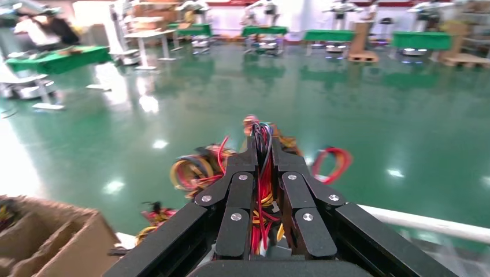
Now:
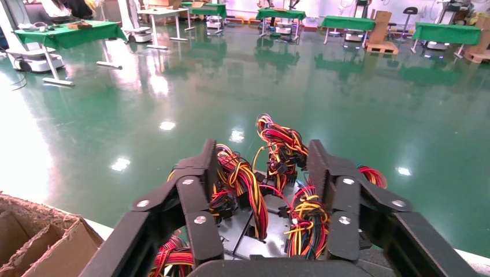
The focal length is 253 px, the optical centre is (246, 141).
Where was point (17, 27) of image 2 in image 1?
[7, 57]
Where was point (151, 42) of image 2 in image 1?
[139, 64]
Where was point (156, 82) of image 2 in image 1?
[146, 102]
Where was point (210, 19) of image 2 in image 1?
[196, 39]
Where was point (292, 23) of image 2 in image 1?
[275, 39]
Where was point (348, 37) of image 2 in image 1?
[330, 48]
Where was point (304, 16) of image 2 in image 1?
[286, 31]
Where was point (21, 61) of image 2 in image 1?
[11, 89]
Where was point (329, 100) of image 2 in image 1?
[316, 109]
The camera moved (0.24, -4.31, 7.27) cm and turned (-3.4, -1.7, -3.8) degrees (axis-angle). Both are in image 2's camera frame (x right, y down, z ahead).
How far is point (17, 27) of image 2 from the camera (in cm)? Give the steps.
Match in image 1: (7, 57)
Lens distortion: small
Without the rotation = (7, 57) rotated by (3.4, 1.7, 3.8) degrees = (22, 27)
Parallax in x = 22 - 17 = 5 px, too small to triangulate
Depth ≈ 326.5 cm
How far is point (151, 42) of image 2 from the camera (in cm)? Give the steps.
Match in image 1: (139, 64)
Lens distortion: small
Without the rotation = (139, 64) rotated by (3.4, 1.7, 3.8) degrees = (151, 42)
Parallax in x = 151 - 151 = 0 px, too small to triangulate
Depth ≈ 560.9 cm
